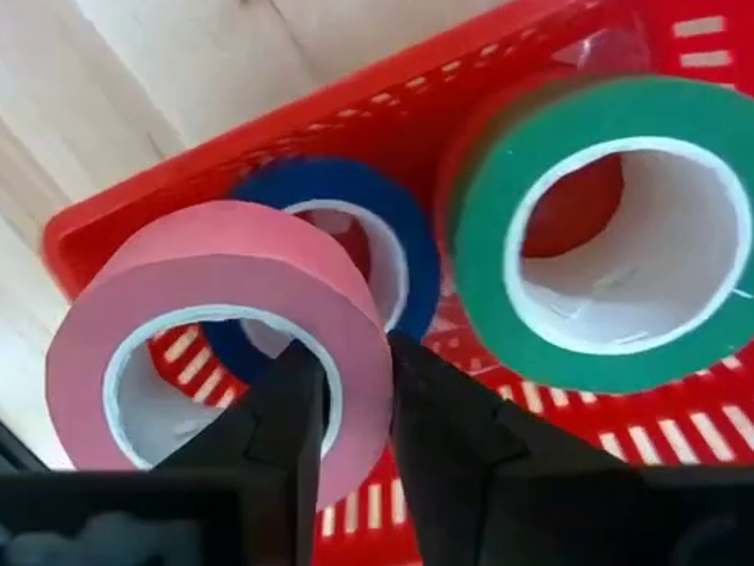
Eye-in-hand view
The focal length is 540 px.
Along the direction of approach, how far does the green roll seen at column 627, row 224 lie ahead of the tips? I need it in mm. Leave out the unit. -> 40
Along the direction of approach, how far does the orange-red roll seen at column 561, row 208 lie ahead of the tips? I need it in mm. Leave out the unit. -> 49
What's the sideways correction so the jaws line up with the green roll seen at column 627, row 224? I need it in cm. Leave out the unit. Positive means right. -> +7.2
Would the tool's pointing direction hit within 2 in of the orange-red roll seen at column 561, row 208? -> Nope
